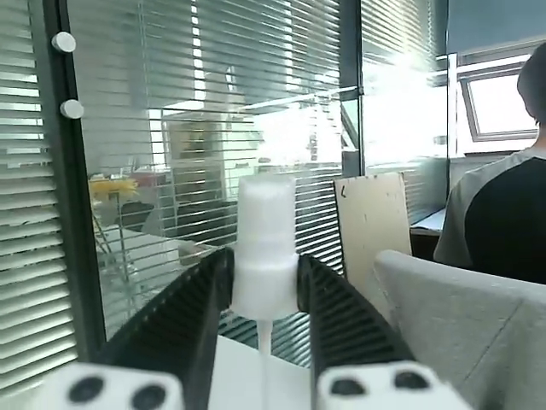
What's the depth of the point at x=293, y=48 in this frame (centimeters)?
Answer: 99.6 cm
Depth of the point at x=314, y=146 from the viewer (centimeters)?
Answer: 110.8 cm
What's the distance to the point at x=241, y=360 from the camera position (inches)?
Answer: 27.9 in
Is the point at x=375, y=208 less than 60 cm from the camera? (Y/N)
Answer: N
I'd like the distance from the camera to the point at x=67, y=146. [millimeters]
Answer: 591 mm
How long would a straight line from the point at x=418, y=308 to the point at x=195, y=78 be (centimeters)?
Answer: 59.1 cm
